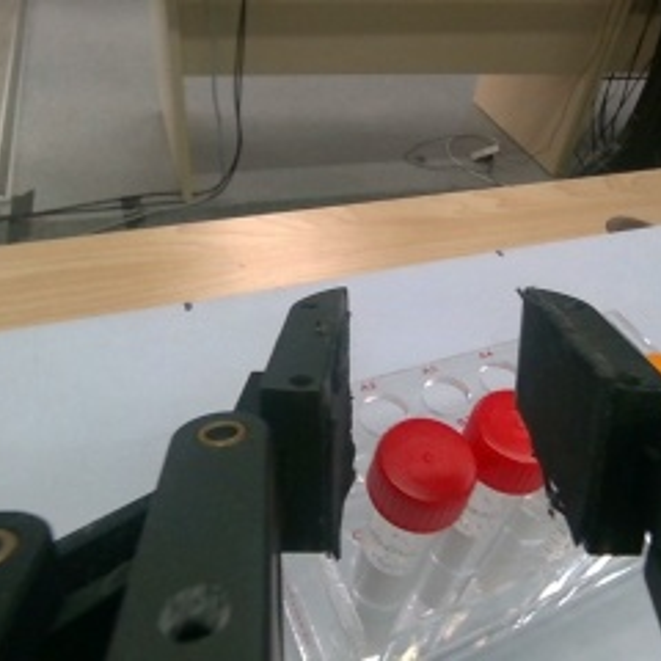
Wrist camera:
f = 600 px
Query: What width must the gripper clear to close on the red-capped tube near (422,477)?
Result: Approx. 2.0 cm.
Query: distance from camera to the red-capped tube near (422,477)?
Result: Approx. 11.4 cm.
